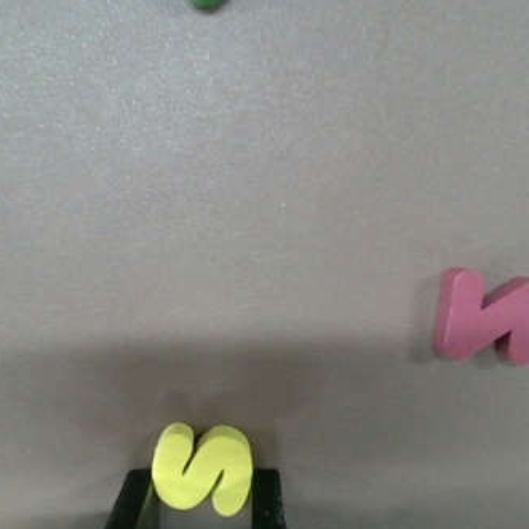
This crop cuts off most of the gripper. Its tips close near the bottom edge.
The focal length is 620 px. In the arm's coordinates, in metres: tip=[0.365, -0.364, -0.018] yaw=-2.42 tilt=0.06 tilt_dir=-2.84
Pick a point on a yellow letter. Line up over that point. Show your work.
Yellow letter: pixel (222, 461)
Spot straight below the gripper: (201, 506)
Offset right in the image ≈ 0.006 m
Offset up in the image ≈ 0.017 m
Image right, in the arm's axes = (cos(yaw), sin(yaw)) = (cos(-2.42), sin(-2.42)) = (-0.751, -0.661)
Image up, in the arm's axes = (-sin(yaw), cos(yaw)) = (0.661, -0.751)
Move = offset right × image right + offset up × image up = 0.006 × (-0.751, -0.661) + 0.017 × (0.661, -0.751) = (0.007, -0.017) m
Goal = tip + move = (0.365, -0.364) + (0.007, -0.017) = (0.372, -0.381) m
Length of the move = √(0.007² + (-0.017)²) = 0.018 m
Lined up to begin with (within 0.02 m)? 0.018 < 0.02, so yes
